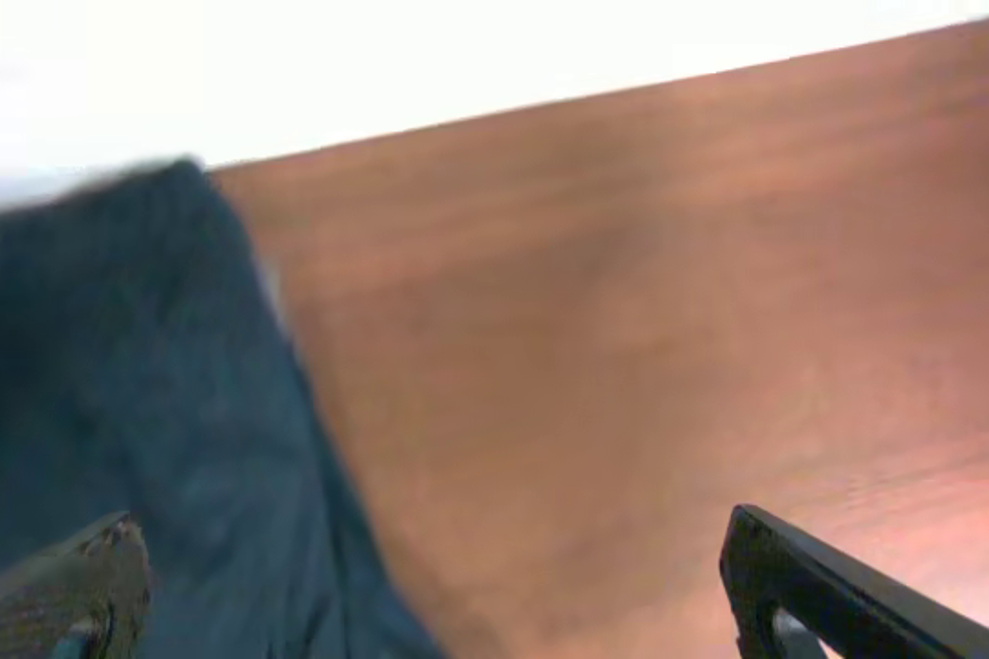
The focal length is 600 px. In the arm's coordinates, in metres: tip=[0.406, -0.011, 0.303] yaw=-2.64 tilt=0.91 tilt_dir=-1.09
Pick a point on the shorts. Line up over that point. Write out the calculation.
Shorts: at (70, 403)
Going straight down, the gripper lands at: (421, 597)
Error right in the picture ~ -0.212 m
Error up in the picture ~ 0.102 m
Picture right, in the arm's axes = (cos(yaw), sin(yaw)) = (cos(-2.64), sin(-2.64)) = (-0.877, -0.481)
Picture up, in the arm's axes = (-sin(yaw), cos(yaw)) = (0.481, -0.877)
Move = error right * picture right + error up * picture up = -0.212 * (-0.877, -0.481) + 0.102 * (0.481, -0.877) = (0.235, 0.013) m
New position = tip + move = (0.406, -0.011) + (0.235, 0.013) = (0.641, 0.002) m
Length of the move = sqrt(0.235**2 + 0.013**2) = 0.235 m
Lined up before moving (within 0.02 m)? 0.235 >= 0.02, so no
